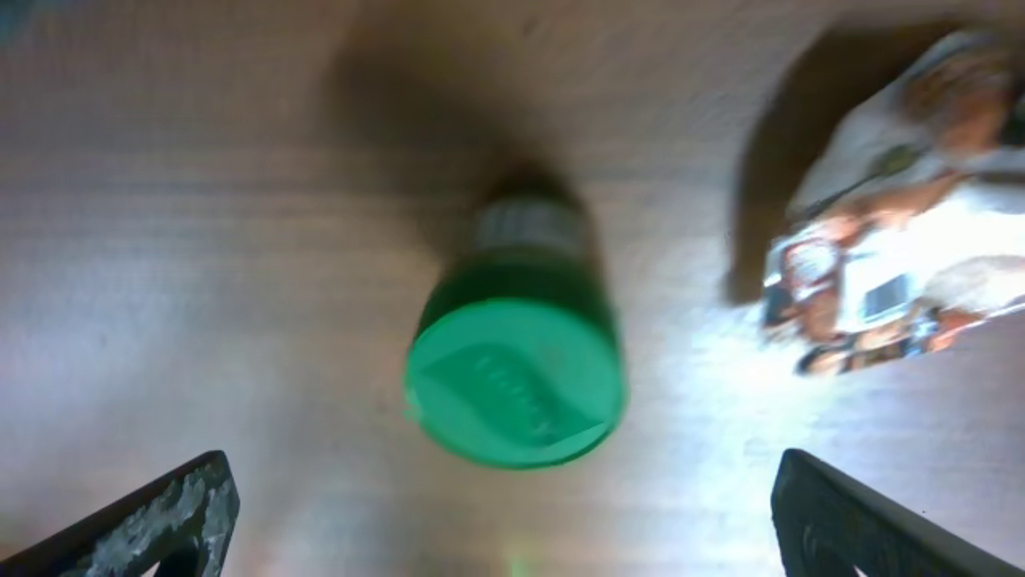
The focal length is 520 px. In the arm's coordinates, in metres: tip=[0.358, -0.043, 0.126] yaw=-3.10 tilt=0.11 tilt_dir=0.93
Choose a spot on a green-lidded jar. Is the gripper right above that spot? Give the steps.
Green-lidded jar: pixel (514, 369)
Where the gripper would land: (521, 324)
Offset right in the picture ~ -0.002 m
Offset up in the picture ~ -0.016 m
Picture right, in the arm's axes = (cos(yaw), sin(yaw)) = (cos(-3.10), sin(-3.10)) = (-0.999, -0.042)
Picture up, in the arm's axes = (-sin(yaw), cos(yaw)) = (0.042, -0.999)
Move = offset right * picture right + offset up * picture up = -0.002 * (-0.999, -0.042) + (-0.016) * (0.042, -0.999) = (0.001, 0.016) m
New position = tip + move = (0.358, -0.043) + (0.001, 0.016) = (0.359, -0.027) m
Length of the move = sqrt(0.001**2 + 0.016**2) = 0.016 m
Lined up (within 0.02 m)? 0.016 < 0.02, so yes
